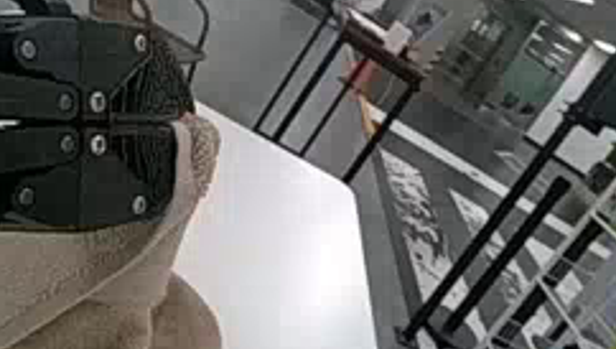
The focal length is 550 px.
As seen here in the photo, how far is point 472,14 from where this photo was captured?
22.577ft

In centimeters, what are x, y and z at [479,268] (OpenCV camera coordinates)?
(111.2, 60.7, 352.3)

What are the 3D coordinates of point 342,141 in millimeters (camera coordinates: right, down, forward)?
(265, -251, 4117)

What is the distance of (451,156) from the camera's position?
603.8 cm

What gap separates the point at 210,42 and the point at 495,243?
8.897ft

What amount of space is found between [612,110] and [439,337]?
1.21 m

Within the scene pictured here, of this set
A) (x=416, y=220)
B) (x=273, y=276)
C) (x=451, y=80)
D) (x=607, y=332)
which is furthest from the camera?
(x=451, y=80)

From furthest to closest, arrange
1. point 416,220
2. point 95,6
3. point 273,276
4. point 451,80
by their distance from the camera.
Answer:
point 451,80 > point 416,220 > point 95,6 > point 273,276

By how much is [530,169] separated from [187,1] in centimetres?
415.9

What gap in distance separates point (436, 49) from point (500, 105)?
3.888ft

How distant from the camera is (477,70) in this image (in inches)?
279.69

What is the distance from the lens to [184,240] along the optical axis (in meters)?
0.60

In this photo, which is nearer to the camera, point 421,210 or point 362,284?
point 362,284

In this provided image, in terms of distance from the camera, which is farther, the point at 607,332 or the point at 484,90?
the point at 484,90

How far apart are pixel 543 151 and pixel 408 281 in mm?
1074

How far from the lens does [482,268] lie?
356.8 cm

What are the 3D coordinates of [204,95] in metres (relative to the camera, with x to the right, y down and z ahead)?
(-0.604, -0.477, 3.373)

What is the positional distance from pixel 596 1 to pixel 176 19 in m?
5.49

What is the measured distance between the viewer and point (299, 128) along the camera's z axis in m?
3.79

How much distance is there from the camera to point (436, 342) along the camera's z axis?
2.43 m

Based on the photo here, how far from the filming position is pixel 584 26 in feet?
22.39

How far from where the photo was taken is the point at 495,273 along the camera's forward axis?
2.41 meters

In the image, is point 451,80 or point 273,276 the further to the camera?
point 451,80
